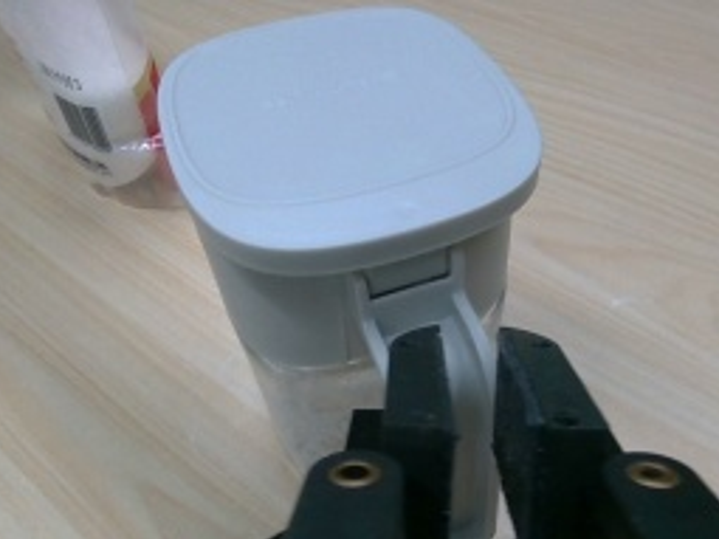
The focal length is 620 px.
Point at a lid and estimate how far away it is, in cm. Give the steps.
Pixel: (353, 142)
Edge pixels: (176, 173), (522, 104)
Span in the image = sqrt((522 - 176)**2 + (173 - 104)**2) = 353 px
True span ~ 7.0 cm
Depth = focal length * true span / span in the image = 620 * 7.0 / 353 = 12.3 cm
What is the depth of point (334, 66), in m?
0.138
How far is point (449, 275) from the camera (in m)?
0.101
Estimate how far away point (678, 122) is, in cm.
32.4
